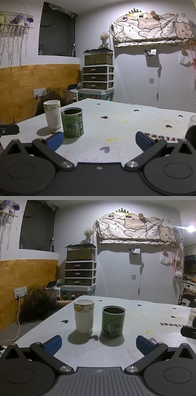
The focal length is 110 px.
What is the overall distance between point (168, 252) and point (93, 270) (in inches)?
37.00

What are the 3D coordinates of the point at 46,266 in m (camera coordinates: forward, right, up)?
(1.230, -0.615, 0.387)

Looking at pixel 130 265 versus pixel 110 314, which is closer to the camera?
pixel 110 314

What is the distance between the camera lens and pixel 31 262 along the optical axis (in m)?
0.974

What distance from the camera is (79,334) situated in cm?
34.7

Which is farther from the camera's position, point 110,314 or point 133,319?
point 133,319

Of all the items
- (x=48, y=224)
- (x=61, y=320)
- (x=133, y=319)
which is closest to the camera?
(x=61, y=320)

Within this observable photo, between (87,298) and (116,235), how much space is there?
89.1 centimetres

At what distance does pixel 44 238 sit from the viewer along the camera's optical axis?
1.204 metres

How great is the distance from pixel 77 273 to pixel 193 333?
1191 millimetres

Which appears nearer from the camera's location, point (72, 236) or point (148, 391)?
point (148, 391)

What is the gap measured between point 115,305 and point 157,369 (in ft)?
1.978

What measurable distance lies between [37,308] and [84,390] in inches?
38.04

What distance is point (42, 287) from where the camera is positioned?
1180mm

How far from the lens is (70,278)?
1239mm

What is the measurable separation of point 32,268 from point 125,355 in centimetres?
115.2

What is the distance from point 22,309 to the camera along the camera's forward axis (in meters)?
0.806

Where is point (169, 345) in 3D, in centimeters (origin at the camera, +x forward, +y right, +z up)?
(28.1, 22.8, -14.3)

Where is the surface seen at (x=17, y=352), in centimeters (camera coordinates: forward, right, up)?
(6.3, -6.3, -4.0)

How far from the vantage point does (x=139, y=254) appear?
1.205 meters

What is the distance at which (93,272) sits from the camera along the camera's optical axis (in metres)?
1.240

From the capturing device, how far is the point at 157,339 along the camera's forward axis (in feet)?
1.041

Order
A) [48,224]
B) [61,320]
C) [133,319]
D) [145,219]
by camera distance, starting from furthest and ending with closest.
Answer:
[48,224] → [145,219] → [133,319] → [61,320]
